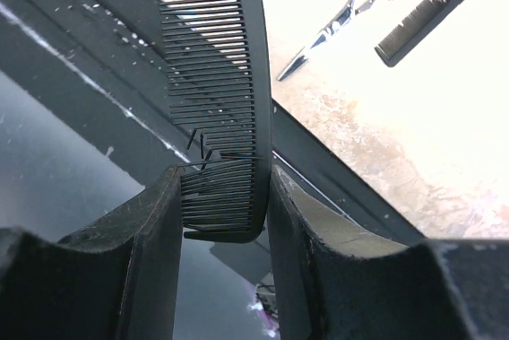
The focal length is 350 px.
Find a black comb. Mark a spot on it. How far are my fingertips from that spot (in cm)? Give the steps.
Where the fingertips would meet: pixel (226, 172), depth ≈ 14.9 cm
Black comb: pixel (211, 7), depth ≈ 11.9 cm
Ahead = object depth − fingertip depth = 11.9 − 14.9 = -3.0 cm
Right of the fingertips ≈ -0.5 cm
Down from the fingertips ≈ -5.9 cm
Total distance = √(ahead² + right² + down²) = √((-3.0)² + (-0.5)² + (-5.9)²) = 6.6 cm
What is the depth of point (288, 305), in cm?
9.3
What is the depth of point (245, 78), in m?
0.124
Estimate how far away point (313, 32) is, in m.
0.336
